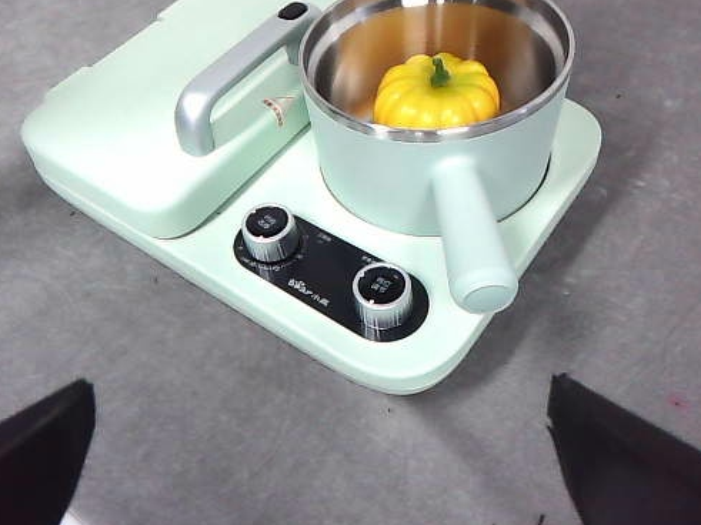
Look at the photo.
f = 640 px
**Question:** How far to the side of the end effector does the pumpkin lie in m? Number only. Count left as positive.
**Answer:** -0.072

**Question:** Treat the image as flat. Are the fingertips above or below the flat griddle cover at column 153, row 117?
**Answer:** below

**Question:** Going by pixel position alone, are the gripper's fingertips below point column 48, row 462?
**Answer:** no

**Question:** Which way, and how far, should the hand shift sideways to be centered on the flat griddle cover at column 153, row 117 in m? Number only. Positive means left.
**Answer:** 0.116

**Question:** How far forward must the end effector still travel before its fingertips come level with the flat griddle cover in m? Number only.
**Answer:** 0.344

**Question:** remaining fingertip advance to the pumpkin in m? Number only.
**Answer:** 0.302

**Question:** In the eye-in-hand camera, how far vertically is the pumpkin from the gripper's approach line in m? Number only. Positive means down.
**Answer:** -0.016

